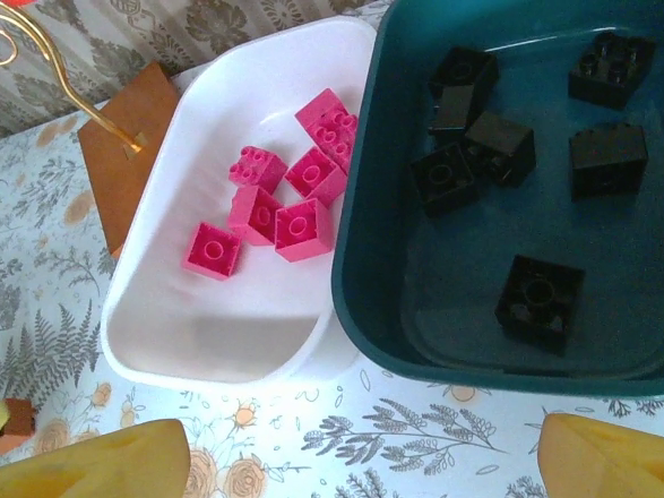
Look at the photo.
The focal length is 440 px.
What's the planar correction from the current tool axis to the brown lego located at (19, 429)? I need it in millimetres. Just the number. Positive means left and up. (+262, -182)
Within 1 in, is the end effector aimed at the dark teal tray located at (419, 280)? No.
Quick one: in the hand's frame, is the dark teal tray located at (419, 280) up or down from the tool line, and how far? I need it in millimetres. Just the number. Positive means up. -41
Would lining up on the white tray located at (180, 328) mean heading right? No.
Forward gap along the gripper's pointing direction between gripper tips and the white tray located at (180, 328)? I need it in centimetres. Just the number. 19
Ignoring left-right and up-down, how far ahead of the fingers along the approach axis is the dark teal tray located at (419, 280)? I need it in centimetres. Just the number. 16
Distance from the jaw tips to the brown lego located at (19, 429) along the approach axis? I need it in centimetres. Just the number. 19
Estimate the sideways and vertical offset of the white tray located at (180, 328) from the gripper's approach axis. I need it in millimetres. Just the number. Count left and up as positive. (+125, -95)
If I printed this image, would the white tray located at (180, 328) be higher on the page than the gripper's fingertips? Yes.
